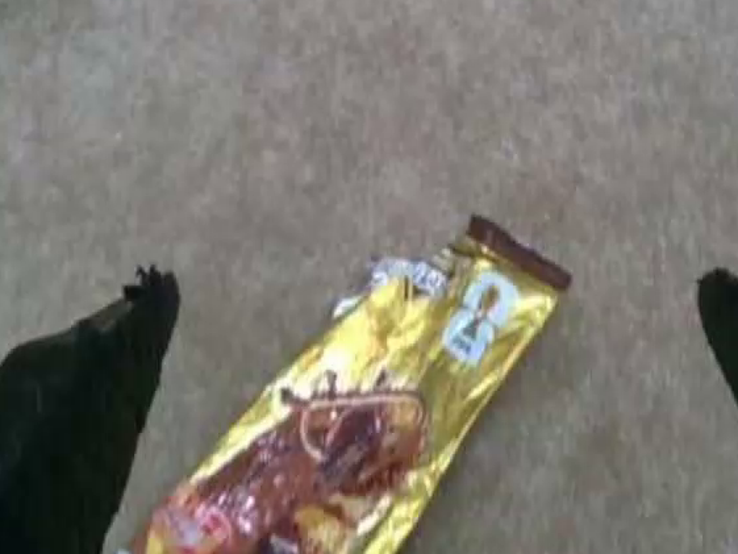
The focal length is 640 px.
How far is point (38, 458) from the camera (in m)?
0.081
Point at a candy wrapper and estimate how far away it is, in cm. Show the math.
Location: (322, 480)
Opposite edges: (226, 433), (401, 545)
Span in the image = √((401 - 226)² + (545 - 433)²) = 208 px
True span ≈ 7.2 cm
Depth = focal length × true span / span in the image = 640 × 7.2 / 208 = 22.2 cm
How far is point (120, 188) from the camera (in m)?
0.281
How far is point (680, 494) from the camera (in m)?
0.251
